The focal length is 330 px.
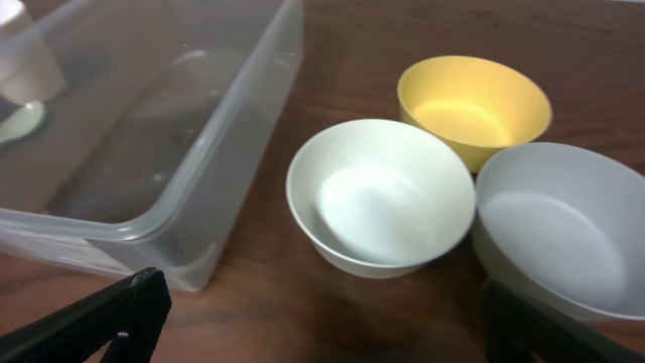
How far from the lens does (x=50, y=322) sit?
63 millimetres

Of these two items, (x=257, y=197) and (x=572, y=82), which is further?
(x=572, y=82)

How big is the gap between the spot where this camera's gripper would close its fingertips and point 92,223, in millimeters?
113

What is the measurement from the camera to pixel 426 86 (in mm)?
309

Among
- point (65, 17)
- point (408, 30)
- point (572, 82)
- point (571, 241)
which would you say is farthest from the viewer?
point (408, 30)

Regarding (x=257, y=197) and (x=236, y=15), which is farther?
(x=236, y=15)

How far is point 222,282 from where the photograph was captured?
221 mm

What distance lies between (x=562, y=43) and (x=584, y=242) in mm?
274

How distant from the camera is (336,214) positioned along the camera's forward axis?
0.816 feet

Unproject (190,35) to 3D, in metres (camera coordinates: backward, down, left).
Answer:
(-0.388, -0.172, 0.154)

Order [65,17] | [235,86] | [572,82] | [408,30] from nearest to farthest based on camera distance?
[235,86] → [65,17] → [572,82] → [408,30]

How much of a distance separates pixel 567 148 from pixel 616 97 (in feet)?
0.521

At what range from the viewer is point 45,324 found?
0.204 ft

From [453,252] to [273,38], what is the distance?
200 mm

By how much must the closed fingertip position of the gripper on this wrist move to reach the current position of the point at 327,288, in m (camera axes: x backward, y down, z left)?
(-0.120, 0.036, -0.005)

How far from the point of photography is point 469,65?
0.979 feet

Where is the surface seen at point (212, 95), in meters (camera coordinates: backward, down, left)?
(-0.347, -0.090, 0.114)

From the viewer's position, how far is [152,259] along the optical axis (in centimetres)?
16.8

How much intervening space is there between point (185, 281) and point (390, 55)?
0.321m

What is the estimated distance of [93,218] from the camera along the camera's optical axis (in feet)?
0.844

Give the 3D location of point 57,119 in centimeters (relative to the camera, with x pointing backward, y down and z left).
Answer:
(-26.2, -4.9, 21.2)

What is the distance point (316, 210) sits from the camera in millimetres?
246

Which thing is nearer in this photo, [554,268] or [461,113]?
[554,268]

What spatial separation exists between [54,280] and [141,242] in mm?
141

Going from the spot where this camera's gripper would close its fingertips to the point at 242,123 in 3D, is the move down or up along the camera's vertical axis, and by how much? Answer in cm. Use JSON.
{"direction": "up", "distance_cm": 7.2}

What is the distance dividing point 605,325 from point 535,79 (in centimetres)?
25.0

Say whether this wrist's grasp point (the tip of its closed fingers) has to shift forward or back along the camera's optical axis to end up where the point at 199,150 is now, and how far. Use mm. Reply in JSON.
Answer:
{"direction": "forward", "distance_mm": 77}
